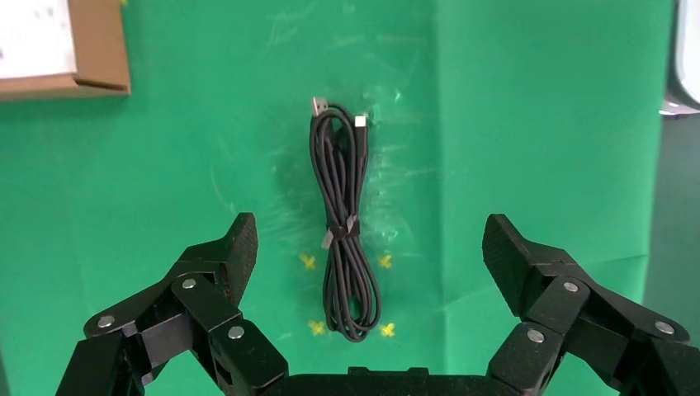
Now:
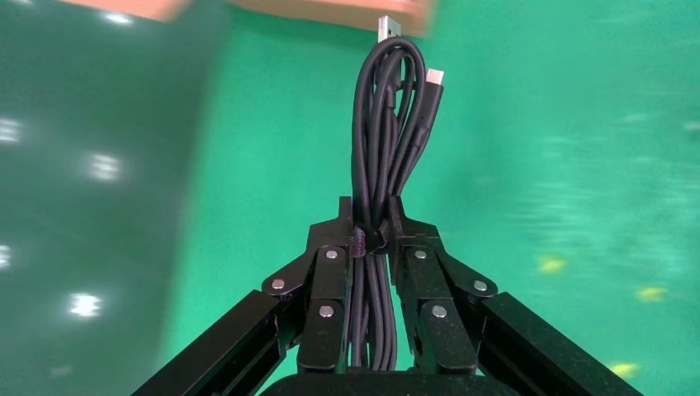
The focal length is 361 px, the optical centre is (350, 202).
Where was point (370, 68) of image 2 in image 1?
moved
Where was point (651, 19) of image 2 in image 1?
[305, 64]
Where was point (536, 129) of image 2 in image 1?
[255, 173]
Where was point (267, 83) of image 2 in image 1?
[19, 186]
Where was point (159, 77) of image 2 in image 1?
out of view
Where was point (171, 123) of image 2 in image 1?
out of view
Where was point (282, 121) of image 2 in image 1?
[46, 218]
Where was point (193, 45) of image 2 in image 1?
out of view
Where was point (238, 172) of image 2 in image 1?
[22, 276]
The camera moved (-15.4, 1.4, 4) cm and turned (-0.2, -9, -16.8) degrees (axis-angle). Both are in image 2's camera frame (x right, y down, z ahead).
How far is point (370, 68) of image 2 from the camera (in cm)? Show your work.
In image 1: it moved, so can't triangulate
Depth ≈ 15.2 cm
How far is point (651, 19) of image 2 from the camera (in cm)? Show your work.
In image 1: (305, 64)
Lens distortion: small
Without the rotation = (305, 64) rotated by (0.2, 9, 16.8) degrees = (403, 63)
Parallax in x = 403 − 651 = -248 px
Pixels from centre = 403 − 350 = 53 px
Depth = (focal length × move right − pixels from centre × move ahead) / parallax = (361 × (-15.4) − 53 × 4) / (-248) = (-5559.4 − 212) / (-248) = -5771.4 / (-248) = 23.3 cm
